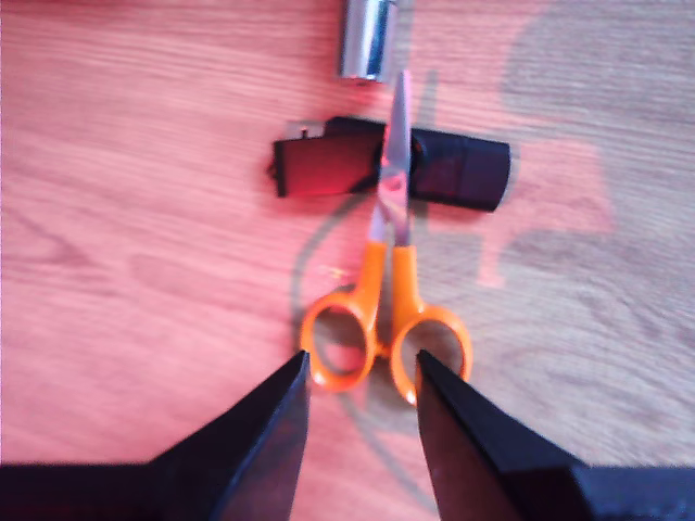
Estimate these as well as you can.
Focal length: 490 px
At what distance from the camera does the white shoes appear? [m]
I can't see the white shoes here.

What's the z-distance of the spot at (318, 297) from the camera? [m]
0.168 meters, roughly.

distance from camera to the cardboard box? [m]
I can't tell, because I don't see any cardboard box.

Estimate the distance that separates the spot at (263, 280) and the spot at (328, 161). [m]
~0.049 meters

